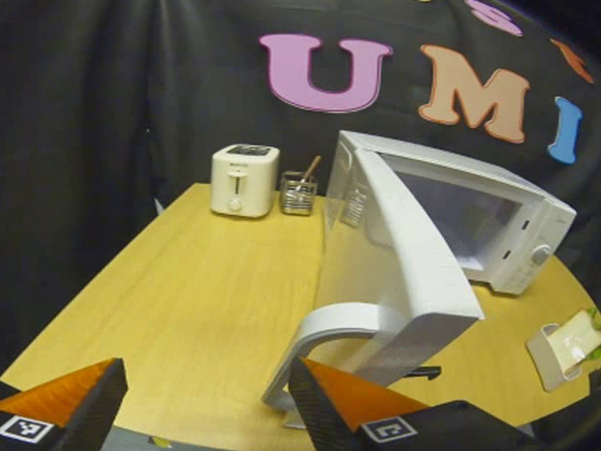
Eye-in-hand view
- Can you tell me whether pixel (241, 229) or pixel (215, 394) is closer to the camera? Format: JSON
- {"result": "pixel (215, 394)"}
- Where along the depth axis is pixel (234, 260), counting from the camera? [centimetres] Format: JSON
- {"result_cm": 48.8}
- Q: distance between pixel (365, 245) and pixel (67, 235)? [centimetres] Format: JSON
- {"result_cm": 53.9}
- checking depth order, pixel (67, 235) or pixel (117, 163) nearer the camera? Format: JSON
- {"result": "pixel (67, 235)"}
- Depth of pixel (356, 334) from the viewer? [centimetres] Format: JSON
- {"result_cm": 14.4}
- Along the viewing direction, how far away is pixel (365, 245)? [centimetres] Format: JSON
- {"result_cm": 23.5}
